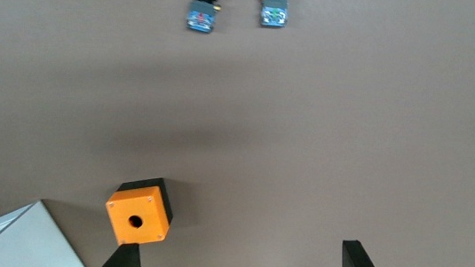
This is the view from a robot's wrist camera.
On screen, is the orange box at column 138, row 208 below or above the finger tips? above
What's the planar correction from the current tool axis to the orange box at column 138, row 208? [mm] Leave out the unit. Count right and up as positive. (-173, -107)
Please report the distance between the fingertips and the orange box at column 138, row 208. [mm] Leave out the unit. 395
